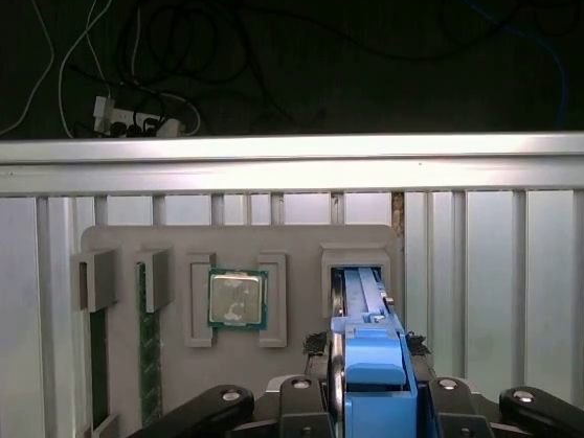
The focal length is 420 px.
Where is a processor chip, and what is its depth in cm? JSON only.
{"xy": [234, 298], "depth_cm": 25.4}
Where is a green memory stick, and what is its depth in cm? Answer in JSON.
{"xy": [151, 355], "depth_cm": 25.6}
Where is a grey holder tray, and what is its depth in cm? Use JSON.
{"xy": [304, 250], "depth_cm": 26.5}
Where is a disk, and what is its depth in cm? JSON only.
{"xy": [366, 341], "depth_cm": 12.8}
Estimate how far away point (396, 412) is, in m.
0.11
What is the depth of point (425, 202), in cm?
27.0
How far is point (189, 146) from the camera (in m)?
0.27
